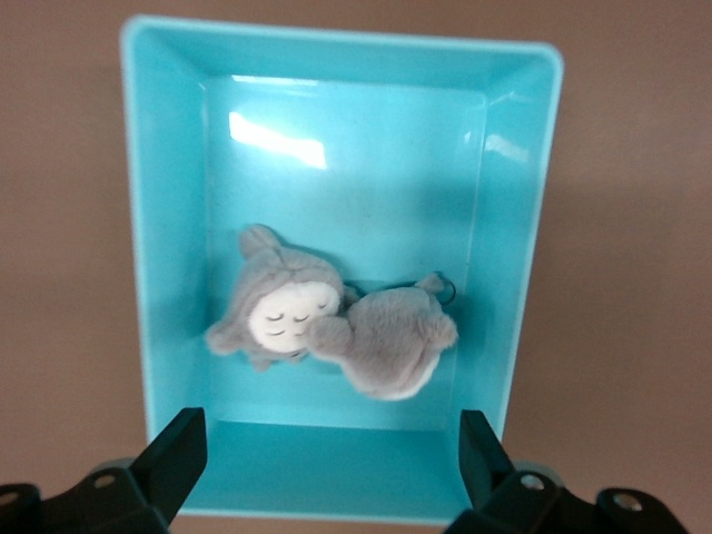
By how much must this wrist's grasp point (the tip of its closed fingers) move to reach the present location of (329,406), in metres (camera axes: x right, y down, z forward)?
(-0.017, 0.063, 0.237)

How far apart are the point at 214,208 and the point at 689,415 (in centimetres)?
47.8

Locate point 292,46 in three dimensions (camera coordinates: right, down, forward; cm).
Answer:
(-4.0, -13.3, 25.2)

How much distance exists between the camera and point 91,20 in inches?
12.51

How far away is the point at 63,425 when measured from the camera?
1.320ft

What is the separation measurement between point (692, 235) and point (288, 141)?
34.9 centimetres

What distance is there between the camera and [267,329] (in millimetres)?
303

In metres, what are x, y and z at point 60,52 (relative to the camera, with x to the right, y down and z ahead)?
(-0.226, -0.165, 0.323)

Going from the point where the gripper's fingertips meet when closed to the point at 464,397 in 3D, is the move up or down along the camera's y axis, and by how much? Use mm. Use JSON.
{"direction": "down", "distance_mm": 45}

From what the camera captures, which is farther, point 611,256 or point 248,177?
point 611,256

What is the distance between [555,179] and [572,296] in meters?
0.104

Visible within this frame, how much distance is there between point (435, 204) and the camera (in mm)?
355

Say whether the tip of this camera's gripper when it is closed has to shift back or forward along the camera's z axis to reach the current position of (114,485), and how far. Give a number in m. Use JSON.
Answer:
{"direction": "back", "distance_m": 0.059}

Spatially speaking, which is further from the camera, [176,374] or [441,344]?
[176,374]

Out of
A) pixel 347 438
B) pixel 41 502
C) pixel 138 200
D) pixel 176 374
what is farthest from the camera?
pixel 347 438

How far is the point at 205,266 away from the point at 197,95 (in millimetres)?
133

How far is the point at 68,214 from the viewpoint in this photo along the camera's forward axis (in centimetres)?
35.3

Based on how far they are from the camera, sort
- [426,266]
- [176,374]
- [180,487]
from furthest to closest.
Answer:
[426,266] > [176,374] > [180,487]

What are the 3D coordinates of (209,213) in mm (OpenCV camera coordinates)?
(-123, -48, 353)

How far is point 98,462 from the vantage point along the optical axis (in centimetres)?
41.3

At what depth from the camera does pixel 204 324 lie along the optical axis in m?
0.364

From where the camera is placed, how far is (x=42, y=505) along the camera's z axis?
10.5 centimetres

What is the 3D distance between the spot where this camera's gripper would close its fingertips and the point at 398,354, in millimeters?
137

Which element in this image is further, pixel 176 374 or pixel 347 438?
pixel 347 438

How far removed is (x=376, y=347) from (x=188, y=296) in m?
0.150

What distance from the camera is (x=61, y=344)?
0.382 m

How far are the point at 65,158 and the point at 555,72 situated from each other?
0.361m
